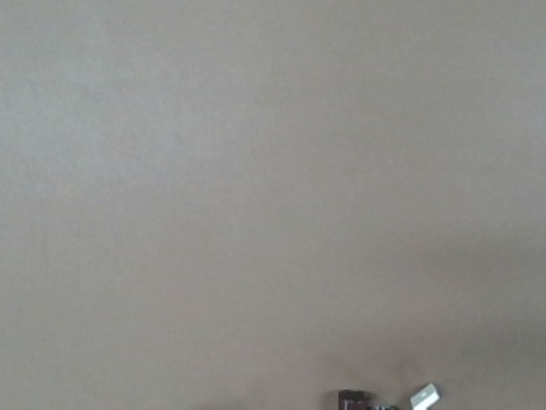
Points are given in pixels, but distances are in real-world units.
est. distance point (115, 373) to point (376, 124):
322 mm.
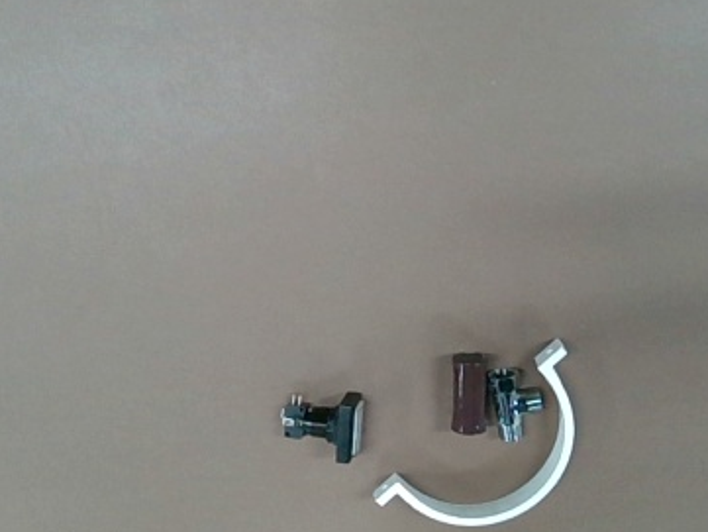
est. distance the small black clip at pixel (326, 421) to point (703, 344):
311 mm.
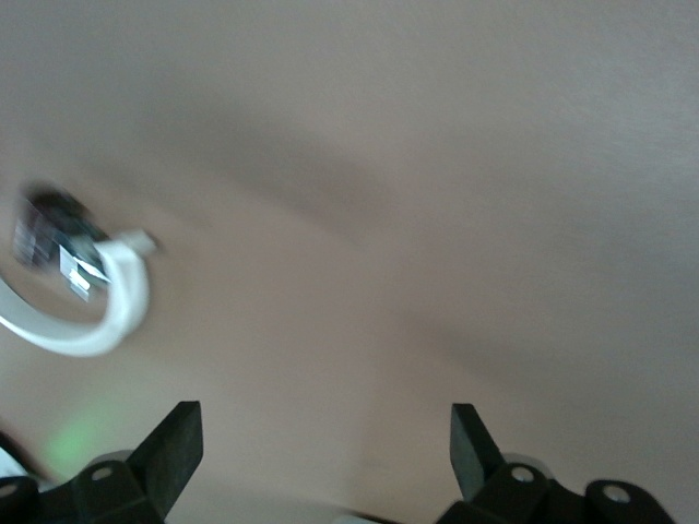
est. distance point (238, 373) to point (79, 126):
220 mm.
